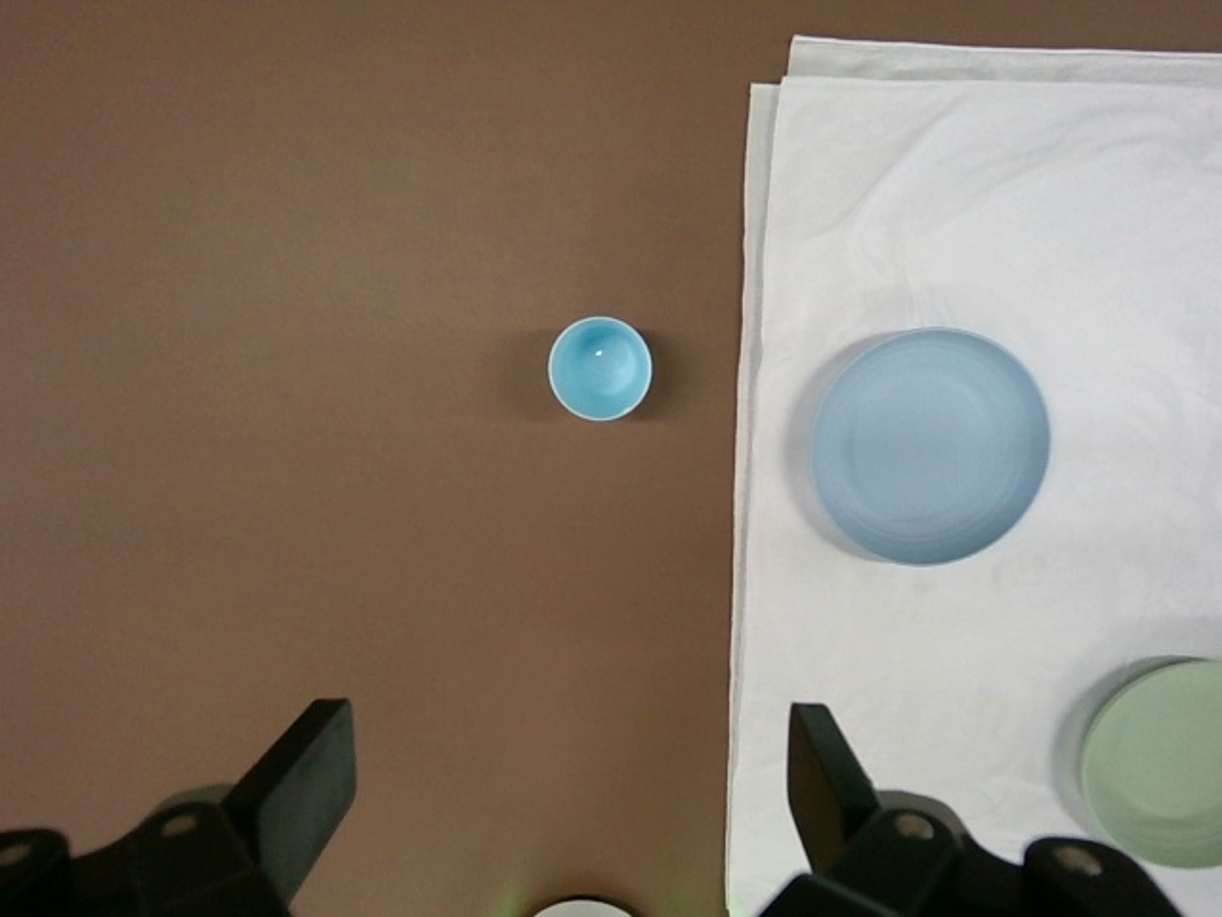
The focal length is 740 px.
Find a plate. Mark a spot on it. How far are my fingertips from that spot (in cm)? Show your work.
Where the fingertips would meet: pixel (570, 746), depth ~ 16.4 cm
Plate: pixel (930, 444), depth ~ 62.2 cm
Forward = object depth - fingertip depth = 62.2 - 16.4 = 45.8 cm
Right of the fingertips ~ 27.5 cm
Down from the fingertips ~ -8.1 cm
Straight-line distance = sqrt(forward**2 + right**2 + down**2) = sqrt(45.8**2 + 27.5**2 + (-8.1)**2) = 54.0 cm
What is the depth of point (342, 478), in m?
0.65
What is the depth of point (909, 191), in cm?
59.6
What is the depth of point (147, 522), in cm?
66.5
